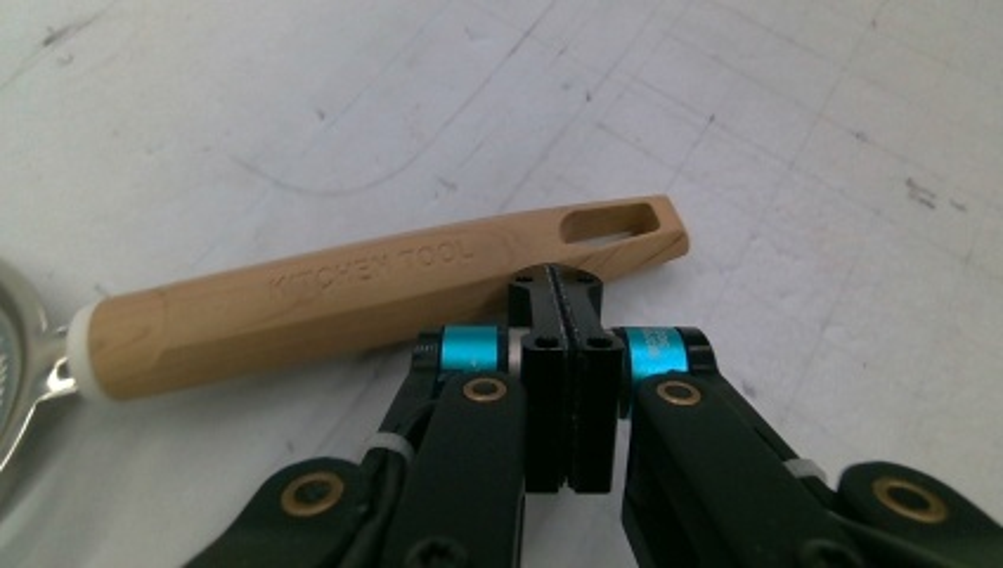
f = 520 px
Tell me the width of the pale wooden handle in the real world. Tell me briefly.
Just about 0.8 inches.
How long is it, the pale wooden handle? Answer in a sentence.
I make the pale wooden handle about 4.6 inches.
